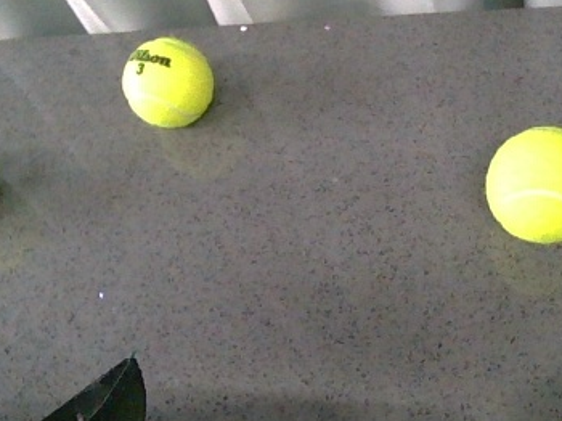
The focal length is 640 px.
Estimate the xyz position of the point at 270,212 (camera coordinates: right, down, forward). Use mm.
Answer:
(-7, 2, 457)

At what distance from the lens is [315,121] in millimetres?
498

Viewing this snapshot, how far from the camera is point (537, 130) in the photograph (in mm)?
354

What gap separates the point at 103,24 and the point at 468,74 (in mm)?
360

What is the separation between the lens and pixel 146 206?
0.50m

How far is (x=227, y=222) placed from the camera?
1.518ft

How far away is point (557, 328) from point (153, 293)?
0.26 meters

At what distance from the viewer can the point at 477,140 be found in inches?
17.23

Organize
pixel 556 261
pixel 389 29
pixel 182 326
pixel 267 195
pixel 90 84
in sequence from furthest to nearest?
1. pixel 90 84
2. pixel 389 29
3. pixel 267 195
4. pixel 182 326
5. pixel 556 261

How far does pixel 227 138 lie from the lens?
51.6 centimetres

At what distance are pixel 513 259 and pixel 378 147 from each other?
135mm

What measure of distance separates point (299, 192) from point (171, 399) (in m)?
0.17

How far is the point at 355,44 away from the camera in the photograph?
1.763 feet

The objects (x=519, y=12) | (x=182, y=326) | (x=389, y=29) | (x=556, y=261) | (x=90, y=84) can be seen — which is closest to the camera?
(x=556, y=261)

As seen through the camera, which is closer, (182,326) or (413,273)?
(413,273)

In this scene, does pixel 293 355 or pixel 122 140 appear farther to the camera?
pixel 122 140

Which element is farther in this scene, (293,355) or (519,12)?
(519,12)

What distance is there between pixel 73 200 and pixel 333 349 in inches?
10.29

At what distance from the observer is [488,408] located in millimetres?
328

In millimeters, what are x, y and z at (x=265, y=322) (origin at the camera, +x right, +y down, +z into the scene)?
(-9, 70, 404)

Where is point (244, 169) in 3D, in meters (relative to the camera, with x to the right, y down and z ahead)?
(-0.026, -0.031, 0.490)

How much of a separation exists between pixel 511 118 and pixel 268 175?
18.0cm

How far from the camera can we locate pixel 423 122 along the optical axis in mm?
463
